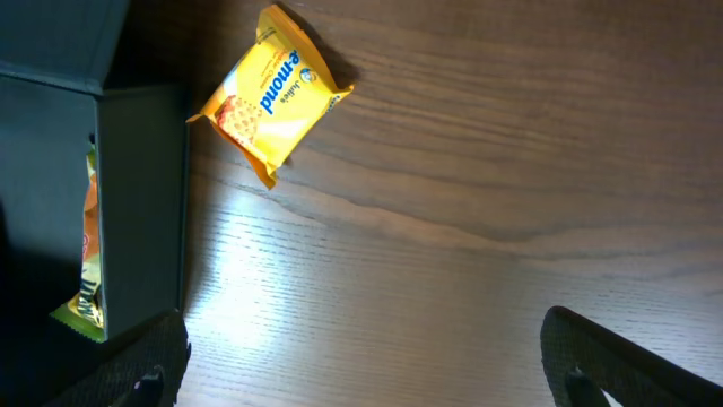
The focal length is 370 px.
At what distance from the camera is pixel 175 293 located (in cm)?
25.1

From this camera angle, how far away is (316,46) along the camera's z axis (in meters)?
0.21

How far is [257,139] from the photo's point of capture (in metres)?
0.20

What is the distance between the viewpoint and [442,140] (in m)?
0.23

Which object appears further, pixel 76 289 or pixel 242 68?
pixel 76 289

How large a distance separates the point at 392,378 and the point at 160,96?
0.25m

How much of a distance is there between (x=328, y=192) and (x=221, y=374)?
17.5 cm

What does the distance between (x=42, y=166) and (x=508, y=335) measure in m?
0.34

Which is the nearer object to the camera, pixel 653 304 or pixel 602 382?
pixel 602 382

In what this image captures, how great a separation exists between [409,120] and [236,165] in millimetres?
110

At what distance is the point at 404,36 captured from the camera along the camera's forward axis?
0.671ft

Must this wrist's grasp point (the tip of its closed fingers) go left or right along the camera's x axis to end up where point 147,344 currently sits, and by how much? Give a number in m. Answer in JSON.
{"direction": "left", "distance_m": 0.046}

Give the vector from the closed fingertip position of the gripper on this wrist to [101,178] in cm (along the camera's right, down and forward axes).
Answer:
(-10.4, -4.5, 5.3)

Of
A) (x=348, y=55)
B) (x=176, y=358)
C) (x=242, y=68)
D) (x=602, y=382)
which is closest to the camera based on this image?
(x=602, y=382)

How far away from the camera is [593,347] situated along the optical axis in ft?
0.24

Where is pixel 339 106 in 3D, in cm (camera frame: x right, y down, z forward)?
(-1.1, -5.6, 21.7)

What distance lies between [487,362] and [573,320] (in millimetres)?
234

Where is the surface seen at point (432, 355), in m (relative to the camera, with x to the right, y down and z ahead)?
(0.057, 0.119, 0.283)

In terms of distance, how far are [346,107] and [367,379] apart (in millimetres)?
210

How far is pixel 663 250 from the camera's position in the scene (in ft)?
0.83

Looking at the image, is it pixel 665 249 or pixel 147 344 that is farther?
pixel 665 249

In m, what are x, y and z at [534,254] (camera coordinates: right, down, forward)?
(0.123, 0.037, 0.254)

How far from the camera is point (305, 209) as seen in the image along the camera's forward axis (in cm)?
24.0

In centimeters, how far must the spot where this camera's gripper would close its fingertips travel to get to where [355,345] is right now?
19.9

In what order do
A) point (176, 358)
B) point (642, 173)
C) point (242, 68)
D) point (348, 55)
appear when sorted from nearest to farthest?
1. point (176, 358)
2. point (242, 68)
3. point (348, 55)
4. point (642, 173)

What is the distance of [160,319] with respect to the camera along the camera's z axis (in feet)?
0.28

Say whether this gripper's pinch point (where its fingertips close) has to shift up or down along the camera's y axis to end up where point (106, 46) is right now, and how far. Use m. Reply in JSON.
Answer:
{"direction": "up", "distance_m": 0.093}
